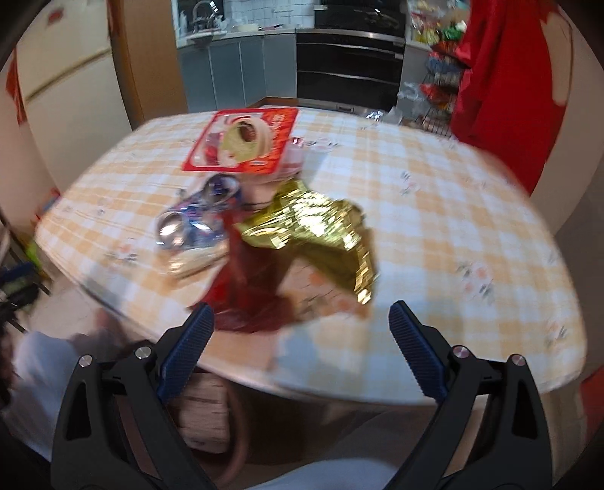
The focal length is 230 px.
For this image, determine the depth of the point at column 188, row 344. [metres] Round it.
~0.08 m.
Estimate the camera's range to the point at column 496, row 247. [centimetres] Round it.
~26 cm.
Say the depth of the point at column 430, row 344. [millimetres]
~73 mm.
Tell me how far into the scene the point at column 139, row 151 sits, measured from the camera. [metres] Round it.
~0.46 m.
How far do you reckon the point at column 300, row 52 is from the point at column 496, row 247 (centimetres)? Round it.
~207 cm.
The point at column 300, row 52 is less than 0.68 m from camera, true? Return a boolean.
False
